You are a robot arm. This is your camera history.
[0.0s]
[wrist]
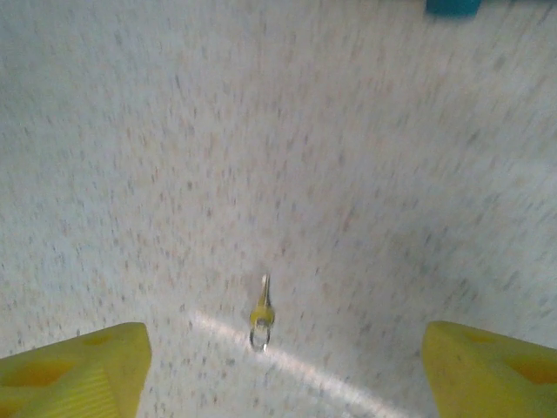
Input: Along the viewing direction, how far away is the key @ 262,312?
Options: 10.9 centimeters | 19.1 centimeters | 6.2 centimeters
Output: 19.1 centimeters
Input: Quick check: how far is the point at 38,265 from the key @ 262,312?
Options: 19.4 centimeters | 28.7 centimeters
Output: 19.4 centimeters
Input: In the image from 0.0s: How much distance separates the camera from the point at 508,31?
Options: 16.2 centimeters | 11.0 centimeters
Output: 16.2 centimeters
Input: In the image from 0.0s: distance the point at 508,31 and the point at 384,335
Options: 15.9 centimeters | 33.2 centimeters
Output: 15.9 centimeters
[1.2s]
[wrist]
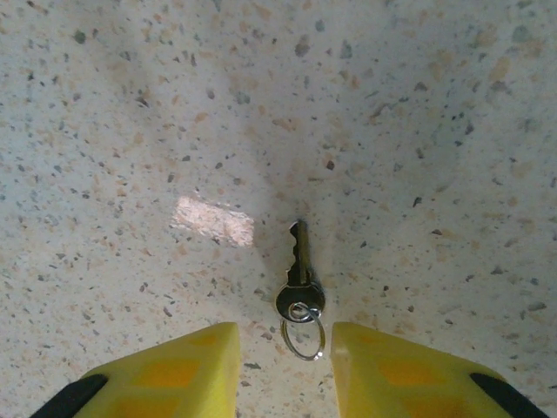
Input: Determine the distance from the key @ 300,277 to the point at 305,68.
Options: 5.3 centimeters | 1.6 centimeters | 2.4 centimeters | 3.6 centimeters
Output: 5.3 centimeters
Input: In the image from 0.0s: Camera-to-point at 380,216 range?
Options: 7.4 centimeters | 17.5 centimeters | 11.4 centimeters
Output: 17.5 centimeters
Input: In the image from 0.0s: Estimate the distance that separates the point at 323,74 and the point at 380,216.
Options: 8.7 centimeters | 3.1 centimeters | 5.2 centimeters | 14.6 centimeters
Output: 8.7 centimeters
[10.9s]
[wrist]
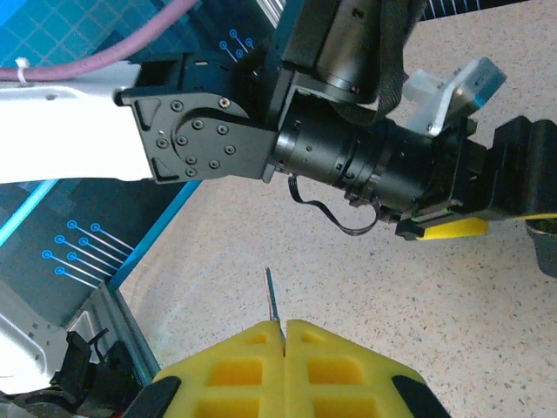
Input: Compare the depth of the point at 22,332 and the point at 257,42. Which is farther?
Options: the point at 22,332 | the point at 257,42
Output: the point at 257,42
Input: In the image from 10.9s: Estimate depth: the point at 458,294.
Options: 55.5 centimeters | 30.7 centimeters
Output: 30.7 centimeters
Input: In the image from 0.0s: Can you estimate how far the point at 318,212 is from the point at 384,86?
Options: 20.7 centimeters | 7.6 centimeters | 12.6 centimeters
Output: 7.6 centimeters
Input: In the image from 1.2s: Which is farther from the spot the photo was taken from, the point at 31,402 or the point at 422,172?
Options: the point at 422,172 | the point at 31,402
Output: the point at 31,402
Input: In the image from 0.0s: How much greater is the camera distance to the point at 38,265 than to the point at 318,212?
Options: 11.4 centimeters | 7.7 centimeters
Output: 7.7 centimeters
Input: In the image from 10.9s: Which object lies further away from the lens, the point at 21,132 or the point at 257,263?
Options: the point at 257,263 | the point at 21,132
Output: the point at 257,263
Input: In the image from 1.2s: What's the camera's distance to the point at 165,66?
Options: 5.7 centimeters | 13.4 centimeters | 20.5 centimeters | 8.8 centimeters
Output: 8.8 centimeters
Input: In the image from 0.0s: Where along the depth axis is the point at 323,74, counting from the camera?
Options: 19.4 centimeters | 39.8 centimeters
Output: 19.4 centimeters
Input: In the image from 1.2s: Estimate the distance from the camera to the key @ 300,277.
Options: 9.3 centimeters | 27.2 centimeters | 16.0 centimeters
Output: 9.3 centimeters
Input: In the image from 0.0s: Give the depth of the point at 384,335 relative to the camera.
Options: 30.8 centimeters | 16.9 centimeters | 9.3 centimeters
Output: 16.9 centimeters
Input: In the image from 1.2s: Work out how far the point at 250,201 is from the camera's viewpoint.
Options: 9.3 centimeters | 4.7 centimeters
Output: 9.3 centimeters
